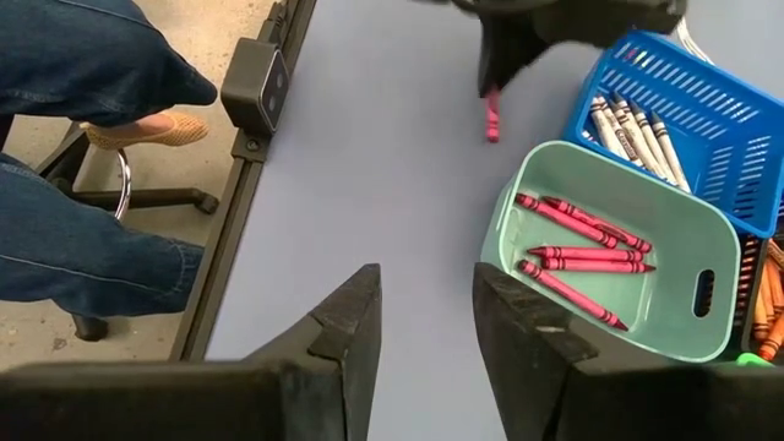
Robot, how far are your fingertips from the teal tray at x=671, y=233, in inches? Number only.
10.5

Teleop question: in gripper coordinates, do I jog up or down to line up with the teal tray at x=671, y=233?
down

